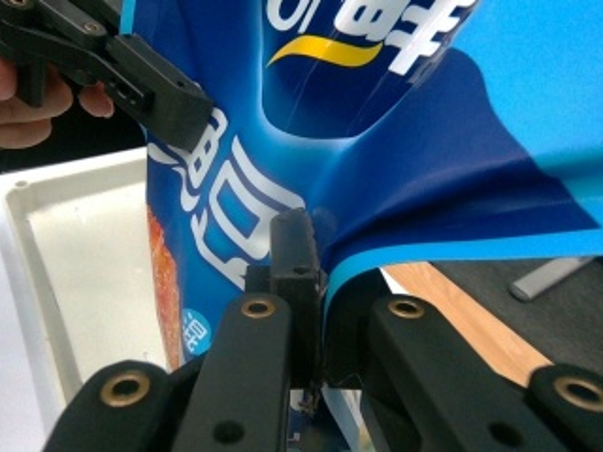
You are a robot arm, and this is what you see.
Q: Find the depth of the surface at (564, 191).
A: About 69 mm.
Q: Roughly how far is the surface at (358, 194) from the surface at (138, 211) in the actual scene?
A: About 459 mm.
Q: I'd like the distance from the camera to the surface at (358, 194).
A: About 91 mm.
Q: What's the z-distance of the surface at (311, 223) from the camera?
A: About 104 mm.
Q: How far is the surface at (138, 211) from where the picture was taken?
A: About 496 mm.
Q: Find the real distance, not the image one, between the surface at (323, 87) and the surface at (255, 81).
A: About 19 mm.
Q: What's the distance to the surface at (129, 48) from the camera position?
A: About 118 mm.
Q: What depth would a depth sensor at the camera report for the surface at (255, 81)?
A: About 106 mm.
